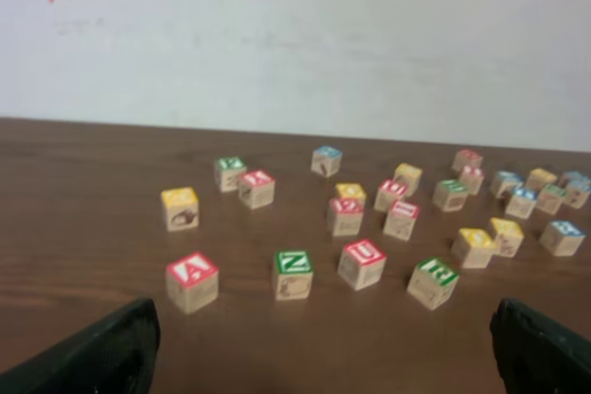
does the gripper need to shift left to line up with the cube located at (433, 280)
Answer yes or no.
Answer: No
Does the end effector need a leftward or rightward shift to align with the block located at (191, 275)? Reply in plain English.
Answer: Pretty sure it's left.
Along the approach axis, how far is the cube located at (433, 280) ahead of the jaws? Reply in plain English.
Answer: Approx. 7.3 inches.
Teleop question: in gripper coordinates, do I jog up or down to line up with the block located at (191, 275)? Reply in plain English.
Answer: Move the gripper down.
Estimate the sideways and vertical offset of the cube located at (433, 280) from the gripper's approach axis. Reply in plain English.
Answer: Go 3.8 inches right and 5.7 inches down.
